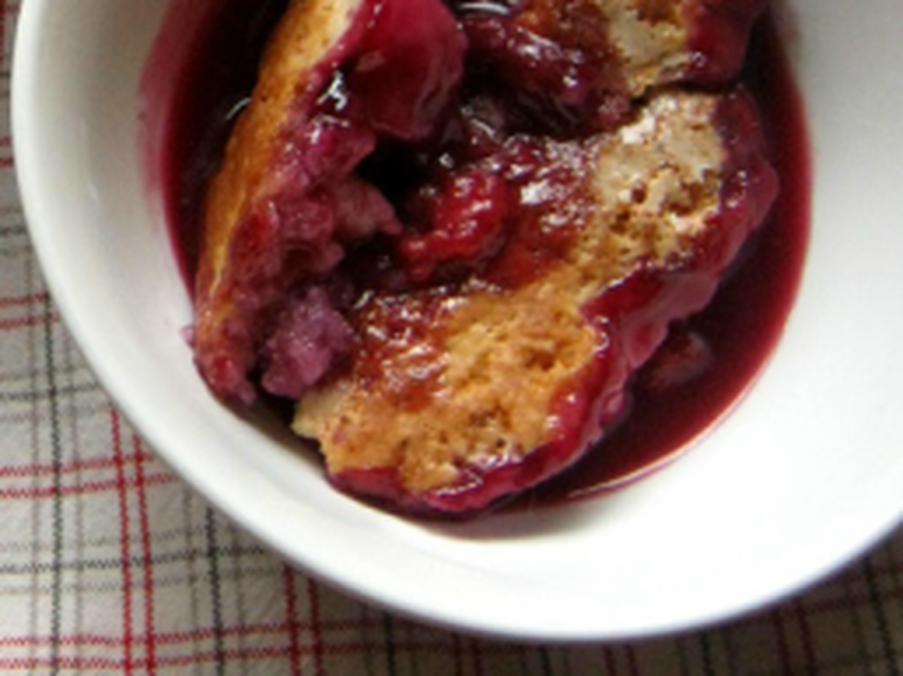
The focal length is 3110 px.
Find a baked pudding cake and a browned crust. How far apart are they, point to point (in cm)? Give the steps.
Baked pudding cake: pixel (491, 169), depth ≈ 48.9 cm
Browned crust: pixel (526, 320), depth ≈ 47.9 cm
Gap in the image plane ≈ 2.3 cm
Depth gap = 48.9 − 47.9 = 1.0 cm
Straight-line distance = √(gap in the image plane² + depth gap²) = √(2.3² + 1.0²) = 2.5 cm
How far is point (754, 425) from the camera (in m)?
0.484
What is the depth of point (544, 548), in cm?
48.0
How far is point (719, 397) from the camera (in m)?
0.490
